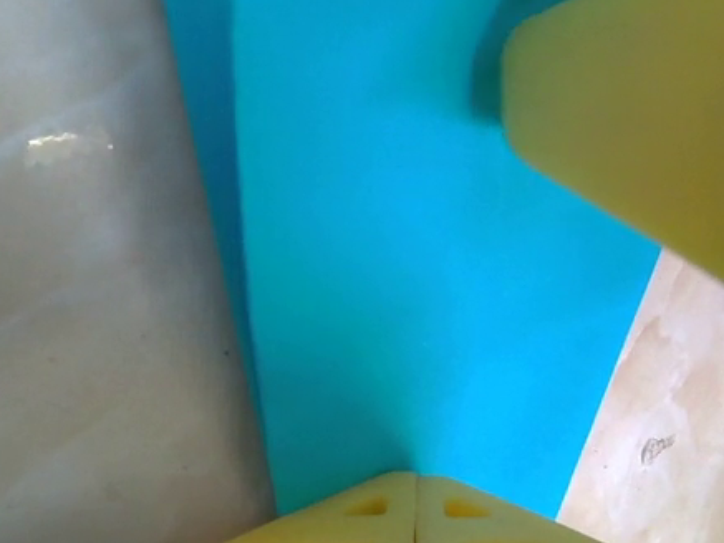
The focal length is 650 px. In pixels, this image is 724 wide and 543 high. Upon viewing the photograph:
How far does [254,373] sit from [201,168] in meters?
0.025

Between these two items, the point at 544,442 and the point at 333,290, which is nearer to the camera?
the point at 333,290

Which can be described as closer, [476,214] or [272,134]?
[272,134]

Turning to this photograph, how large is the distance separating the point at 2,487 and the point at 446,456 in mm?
59

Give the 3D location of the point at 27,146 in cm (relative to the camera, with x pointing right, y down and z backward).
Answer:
(-3.0, -1.1, -6.1)

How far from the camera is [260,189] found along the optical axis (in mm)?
75

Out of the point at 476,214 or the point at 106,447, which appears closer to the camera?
the point at 106,447

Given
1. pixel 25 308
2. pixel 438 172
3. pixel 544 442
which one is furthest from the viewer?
pixel 544 442

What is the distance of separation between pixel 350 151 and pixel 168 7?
0.087 feet

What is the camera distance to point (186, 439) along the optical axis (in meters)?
0.075

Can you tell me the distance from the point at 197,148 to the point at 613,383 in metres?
0.093

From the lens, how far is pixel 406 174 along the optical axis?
0.285 feet

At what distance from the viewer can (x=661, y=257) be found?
129 mm

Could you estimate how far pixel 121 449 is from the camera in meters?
0.071

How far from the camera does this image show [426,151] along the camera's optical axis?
0.088m

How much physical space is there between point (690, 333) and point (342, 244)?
9.6cm

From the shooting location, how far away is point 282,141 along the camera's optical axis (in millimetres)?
76

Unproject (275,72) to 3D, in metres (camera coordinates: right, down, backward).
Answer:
(-0.010, -0.022, -0.074)

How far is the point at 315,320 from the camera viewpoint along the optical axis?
0.081 metres

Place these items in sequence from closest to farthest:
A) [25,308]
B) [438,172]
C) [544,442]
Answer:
[25,308], [438,172], [544,442]

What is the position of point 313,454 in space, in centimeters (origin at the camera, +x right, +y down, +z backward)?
(-0.6, 2.3, -8.4)

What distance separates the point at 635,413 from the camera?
0.430 ft
